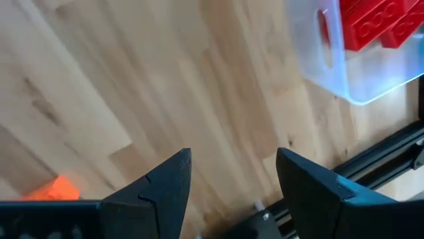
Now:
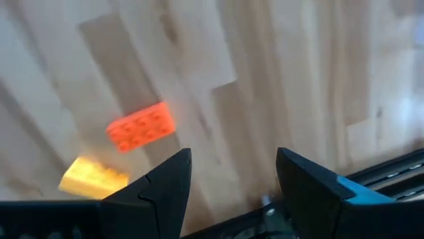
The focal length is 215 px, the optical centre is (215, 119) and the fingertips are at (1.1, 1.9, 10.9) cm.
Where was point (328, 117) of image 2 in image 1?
[240, 155]
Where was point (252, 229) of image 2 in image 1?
out of view
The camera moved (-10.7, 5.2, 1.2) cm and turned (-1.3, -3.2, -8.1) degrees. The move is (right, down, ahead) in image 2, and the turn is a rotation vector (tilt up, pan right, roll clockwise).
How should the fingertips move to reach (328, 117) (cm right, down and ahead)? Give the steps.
Match in image 1: (240, 155)
Lens distortion: small
With the camera's turn undone = (240, 155) rotated by (1.3, 3.2, 8.1) degrees = (247, 154)
Disparity in x = 247 - 328 = -81 px
Pixels from centre = 247 - 215 = 32 px
Depth = (focal length · move right - pixels from centre · move ahead) / disparity = (215 · (-10.7) - 32 · 1.2) / (-81) = (-2300.5 - 38.4) / (-81) = -2338.9 / (-81) = 28.9 cm
Right of the camera = (x - centre x) · depth / focal length = (328 - 215) · 28.9 / 215 = 15.2 cm
Down from the camera = (y - centre y) · depth / focal length = (117 - 119) · 28.9 / 215 = -0.3 cm
From the fingertips = (right, down, depth) - fingertips = (15.2, -0.3, 28.9) - (1.1, 1.9, 10.9) = (14.1, -2.2, 18.0) cm
Would the fingertips close on that exact spot? no
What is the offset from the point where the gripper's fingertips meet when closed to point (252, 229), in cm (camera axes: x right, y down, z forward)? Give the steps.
Match in image 1: out of view, so can't triangulate
Estimated depth ≈ 32.0 cm
Right of the camera = (x - centre x) · depth / focal length = (252 - 215) · 32.0 / 215 = 5.5 cm
Down from the camera = (y - centre y) · depth / focal length = (229 - 119) · 32.0 / 215 = 16.4 cm
From the fingertips = (right, down, depth) - fingertips = (5.5, 16.4, 32.0) - (1.1, 1.9, 10.9) = (4.4, 14.5, 21.1) cm
Would the fingertips close on that exact spot? no
